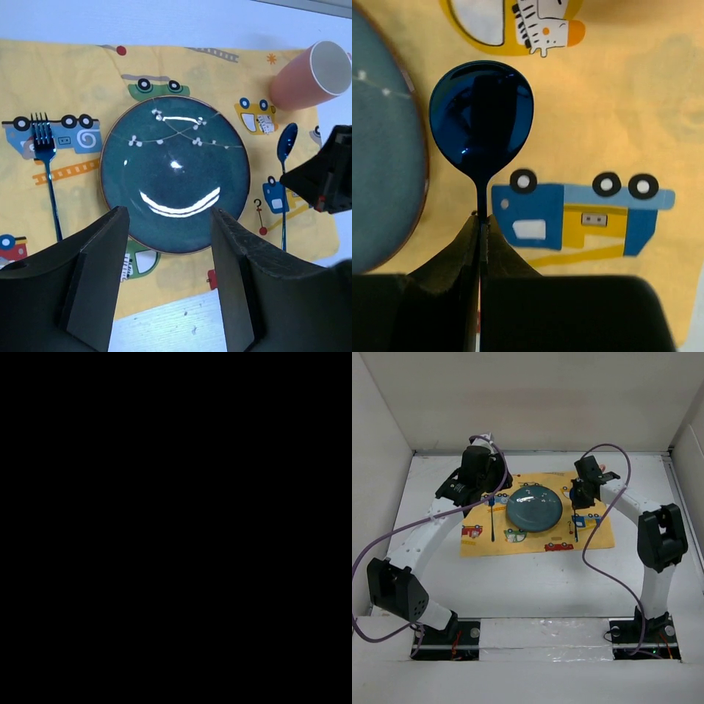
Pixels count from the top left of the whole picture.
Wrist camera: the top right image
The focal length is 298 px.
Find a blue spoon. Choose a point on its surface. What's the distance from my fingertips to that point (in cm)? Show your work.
Where the fingertips would meet: at (483, 220), depth ≈ 14.9 cm
Blue spoon: at (482, 120), depth ≈ 11.2 cm
Ahead = object depth − fingertip depth = 11.2 − 14.9 = -3.7 cm
Right of the fingertips ≈ 0.1 cm
Down from the fingertips ≈ -4.2 cm
Distance = √(ahead² + right² + down²) = √((-3.7)² + 0.1² + (-4.2)²) = 5.6 cm
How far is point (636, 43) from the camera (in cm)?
16.1
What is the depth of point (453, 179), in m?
0.206
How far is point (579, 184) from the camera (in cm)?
19.4
